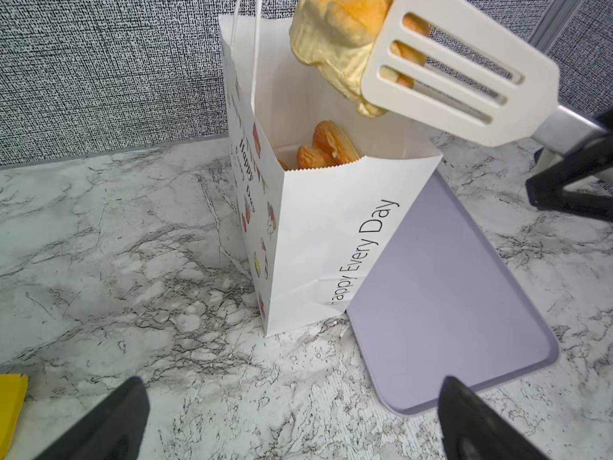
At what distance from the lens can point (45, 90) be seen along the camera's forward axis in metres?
0.45

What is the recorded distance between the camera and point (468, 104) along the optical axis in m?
0.15

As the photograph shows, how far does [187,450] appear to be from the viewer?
314 mm

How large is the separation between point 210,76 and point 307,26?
445 millimetres

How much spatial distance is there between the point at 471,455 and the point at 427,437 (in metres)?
0.02

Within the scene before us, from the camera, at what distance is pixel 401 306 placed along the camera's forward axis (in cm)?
42.9

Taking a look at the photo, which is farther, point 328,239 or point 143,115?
point 143,115

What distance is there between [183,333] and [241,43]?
32.6 centimetres

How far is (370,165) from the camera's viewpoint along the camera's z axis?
0.19 metres

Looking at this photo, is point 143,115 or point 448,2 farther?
point 143,115

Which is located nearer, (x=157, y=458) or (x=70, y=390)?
(x=157, y=458)

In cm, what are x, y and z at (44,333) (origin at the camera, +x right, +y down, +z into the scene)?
(-33.0, 12.1, 35.6)

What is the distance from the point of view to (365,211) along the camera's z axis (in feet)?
0.78

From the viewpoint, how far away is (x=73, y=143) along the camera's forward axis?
52.5 cm

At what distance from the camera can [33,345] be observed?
34.6 cm

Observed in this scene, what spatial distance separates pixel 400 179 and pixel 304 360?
25.9cm

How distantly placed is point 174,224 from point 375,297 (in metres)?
0.33

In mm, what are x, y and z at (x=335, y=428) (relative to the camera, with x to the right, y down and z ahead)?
(31, 211, 344)

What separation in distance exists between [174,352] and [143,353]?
37 millimetres

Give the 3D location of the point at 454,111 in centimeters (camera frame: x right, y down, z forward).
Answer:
(7.6, -5.7, 15.8)

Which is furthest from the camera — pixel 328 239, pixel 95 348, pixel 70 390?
pixel 95 348

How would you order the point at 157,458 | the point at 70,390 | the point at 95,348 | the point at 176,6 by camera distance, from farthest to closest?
the point at 176,6 > the point at 95,348 > the point at 70,390 > the point at 157,458

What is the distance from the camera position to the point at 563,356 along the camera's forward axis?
42.5cm
